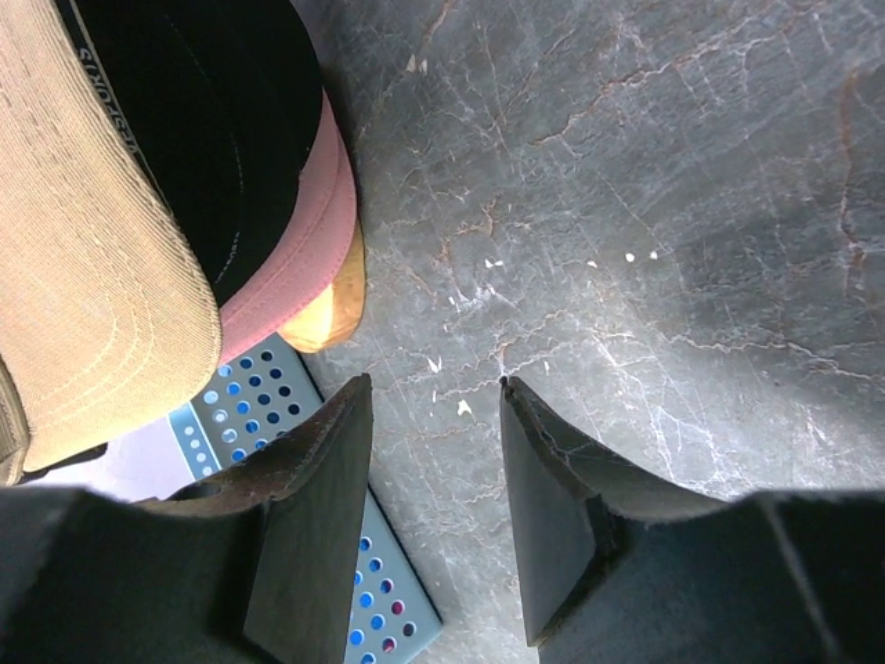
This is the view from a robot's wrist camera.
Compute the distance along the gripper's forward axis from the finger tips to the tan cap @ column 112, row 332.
0.9 cm

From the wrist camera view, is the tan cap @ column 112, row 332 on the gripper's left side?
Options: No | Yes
Yes

